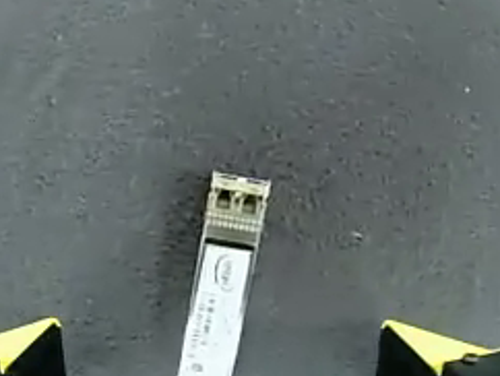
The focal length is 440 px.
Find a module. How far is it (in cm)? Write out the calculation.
Pixel: (224, 286)
Edges: (195, 278), (249, 289)
Size in pixels = sqrt((249 - 195)**2 + (289 - 278)**2) = 55 px
Real size ~ 1.4 cm
Distance = focal length * real size / size in pixels = 440 * 1.4 / 55 = 11.2 cm
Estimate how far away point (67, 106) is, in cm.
11.7
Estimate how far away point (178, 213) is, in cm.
11.5
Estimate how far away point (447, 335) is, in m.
0.109
